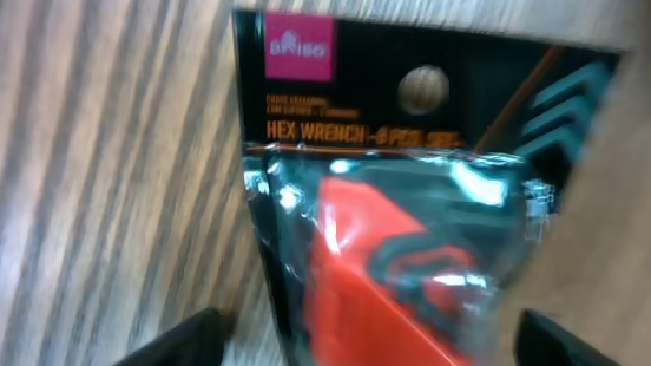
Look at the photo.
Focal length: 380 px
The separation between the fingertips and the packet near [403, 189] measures 4 centimetres.
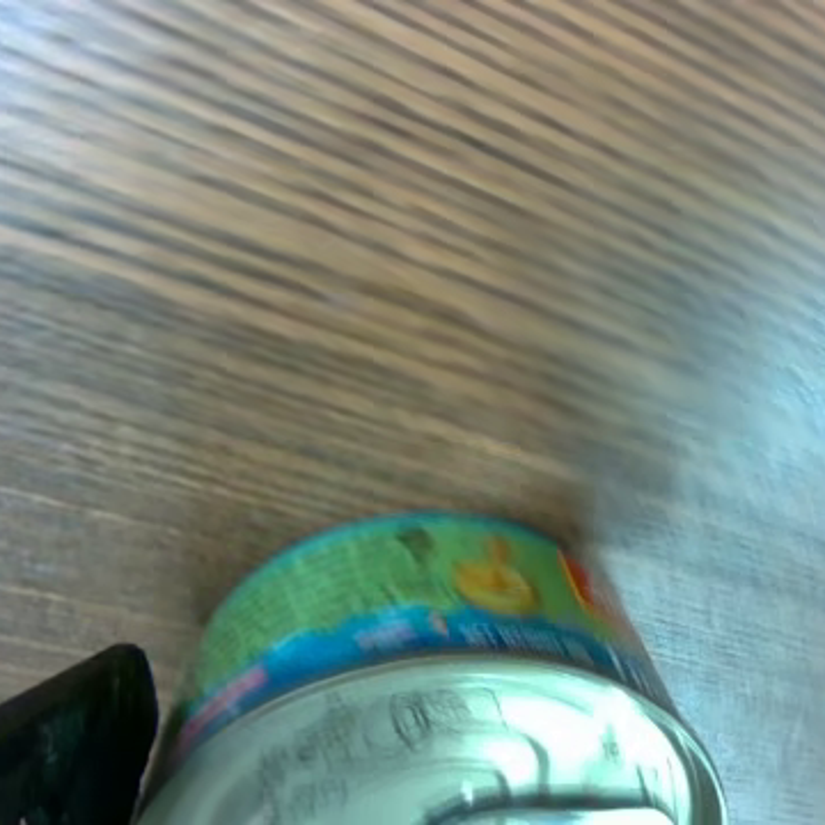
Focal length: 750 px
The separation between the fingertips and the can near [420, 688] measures 2 centimetres.
